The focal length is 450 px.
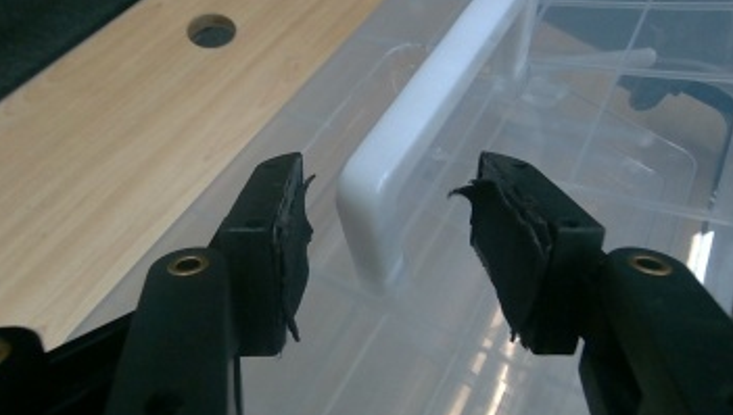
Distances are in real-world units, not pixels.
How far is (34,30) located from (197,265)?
1546 mm

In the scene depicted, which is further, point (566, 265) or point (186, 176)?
point (186, 176)

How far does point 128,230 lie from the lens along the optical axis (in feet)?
1.18

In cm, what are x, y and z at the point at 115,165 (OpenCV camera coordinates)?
(-21.5, -3.6, 38.2)

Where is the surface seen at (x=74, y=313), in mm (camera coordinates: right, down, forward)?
(-215, 78, 328)

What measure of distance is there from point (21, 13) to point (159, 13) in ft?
3.76

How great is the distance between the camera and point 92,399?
6.5 centimetres

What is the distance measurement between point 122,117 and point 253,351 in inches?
15.42

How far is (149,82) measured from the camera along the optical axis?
16.65 inches

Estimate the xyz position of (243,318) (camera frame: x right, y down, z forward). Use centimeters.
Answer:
(-2.2, 2.0, 8.2)

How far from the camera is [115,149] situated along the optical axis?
0.39m

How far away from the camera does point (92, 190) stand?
14.54 inches

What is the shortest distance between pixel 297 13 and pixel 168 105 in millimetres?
175

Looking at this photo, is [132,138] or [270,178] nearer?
[270,178]

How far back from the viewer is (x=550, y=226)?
78mm

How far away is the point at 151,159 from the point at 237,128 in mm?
79

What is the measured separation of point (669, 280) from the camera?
0.223 feet

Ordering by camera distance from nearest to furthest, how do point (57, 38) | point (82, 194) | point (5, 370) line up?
point (5, 370) → point (82, 194) → point (57, 38)

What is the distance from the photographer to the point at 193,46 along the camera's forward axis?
0.45 metres

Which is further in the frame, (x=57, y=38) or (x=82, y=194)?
(x=57, y=38)

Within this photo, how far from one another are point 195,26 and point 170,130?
13.8cm

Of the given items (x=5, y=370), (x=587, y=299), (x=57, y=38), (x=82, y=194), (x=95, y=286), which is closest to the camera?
(x=5, y=370)

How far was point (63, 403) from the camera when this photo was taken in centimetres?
6.3
